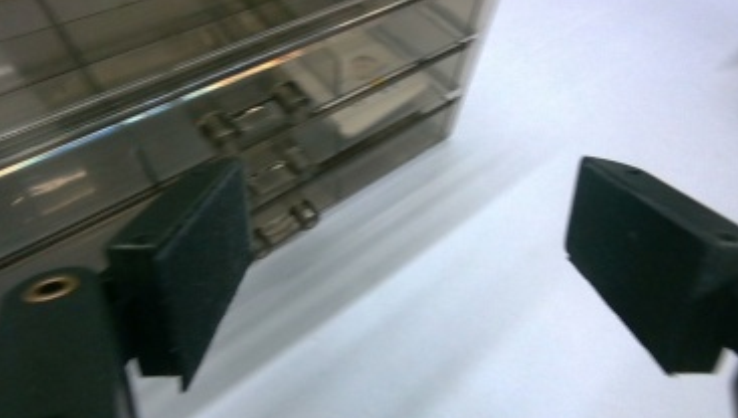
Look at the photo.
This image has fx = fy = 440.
> How far are the spot at x=714, y=410 and the drawer handle located at x=252, y=119 from each other? Answer in a sentence.
Taking depth into account, the spot at x=714, y=410 and the drawer handle located at x=252, y=119 are 22.5 centimeters apart.
> If I'm looking through this camera, how far away is the drawer handle located at x=252, y=119? Answer in a sentence.
The image puts the drawer handle located at x=252, y=119 at a depth of 14.3 centimeters.
> From the spot at x=672, y=165, how far is the spot at x=604, y=368? Answer in a sentence.
The spot at x=604, y=368 lies at a distance from the spot at x=672, y=165 of about 14.7 centimeters.
> What distance separates the spot at x=714, y=410 from the camera? Answer in a sentence.
The range from the camera to the spot at x=714, y=410 is 18.6 centimeters.
> Estimate the camera's range to the spot at x=421, y=282. Answer in a sentence.
Relative to the camera, the spot at x=421, y=282 sits at a depth of 20.8 centimeters.
> Which of the spot at x=610, y=262 and the spot at x=604, y=368 is at the greater distance from the camera? Answer in a sentence.
Comparing how far the spot at x=610, y=262 and the spot at x=604, y=368 are from the camera, the farther is the spot at x=604, y=368.
> depth from camera for the spot at x=672, y=165
Answer in a sentence.
Relative to the camera, the spot at x=672, y=165 sits at a depth of 26.4 centimeters.
